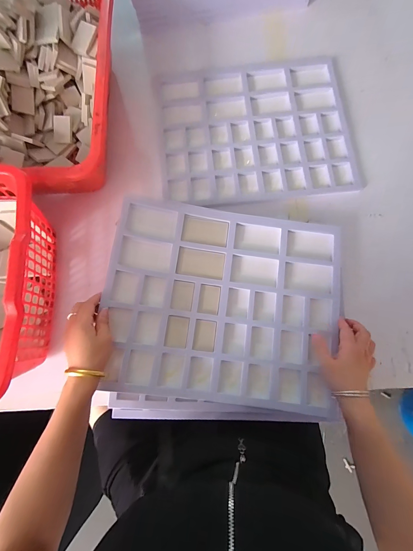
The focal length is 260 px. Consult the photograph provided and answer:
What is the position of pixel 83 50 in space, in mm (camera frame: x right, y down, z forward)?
(-241, -441, 516)

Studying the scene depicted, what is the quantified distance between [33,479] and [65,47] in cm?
72.9

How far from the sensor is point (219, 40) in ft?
2.060

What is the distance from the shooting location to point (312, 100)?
601mm

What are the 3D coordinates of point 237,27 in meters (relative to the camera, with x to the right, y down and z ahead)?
(0.074, -0.585, 0.618)

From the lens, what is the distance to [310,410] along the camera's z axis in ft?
1.457

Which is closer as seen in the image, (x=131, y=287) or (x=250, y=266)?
(x=131, y=287)

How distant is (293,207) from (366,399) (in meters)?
0.377

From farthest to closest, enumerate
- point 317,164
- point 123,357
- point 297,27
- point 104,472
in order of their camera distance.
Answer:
1. point 297,27
2. point 317,164
3. point 104,472
4. point 123,357

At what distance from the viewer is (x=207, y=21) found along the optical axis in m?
0.605

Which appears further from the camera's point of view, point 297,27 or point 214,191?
point 297,27

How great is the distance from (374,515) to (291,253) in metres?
0.400

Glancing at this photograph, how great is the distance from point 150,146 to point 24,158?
0.253 m

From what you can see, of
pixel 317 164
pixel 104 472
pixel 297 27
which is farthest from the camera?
pixel 297 27

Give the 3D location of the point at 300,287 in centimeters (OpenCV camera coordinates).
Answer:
(17.8, 2.3, 49.8)

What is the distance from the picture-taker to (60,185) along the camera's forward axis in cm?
51.5

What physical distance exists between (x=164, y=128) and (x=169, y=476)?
66.8cm

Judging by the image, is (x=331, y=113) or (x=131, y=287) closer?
(x=131, y=287)

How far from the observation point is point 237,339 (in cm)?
47.3

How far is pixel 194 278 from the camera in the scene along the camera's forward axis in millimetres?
490

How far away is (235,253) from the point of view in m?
0.513

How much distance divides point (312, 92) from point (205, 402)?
70.3 cm

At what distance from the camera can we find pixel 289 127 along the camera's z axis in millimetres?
593
